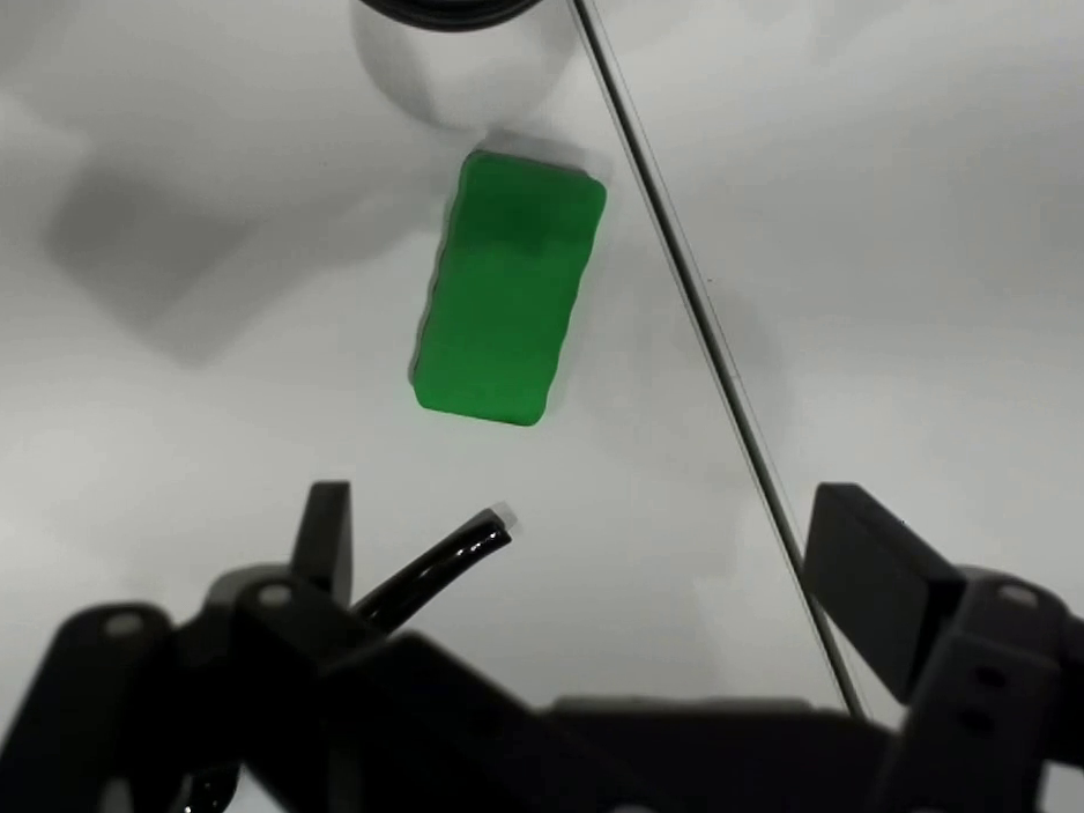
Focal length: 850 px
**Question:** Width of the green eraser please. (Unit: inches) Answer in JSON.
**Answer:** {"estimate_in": 2}

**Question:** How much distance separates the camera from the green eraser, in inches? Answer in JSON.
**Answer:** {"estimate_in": 13}

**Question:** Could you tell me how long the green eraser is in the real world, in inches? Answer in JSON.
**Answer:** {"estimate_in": 4}

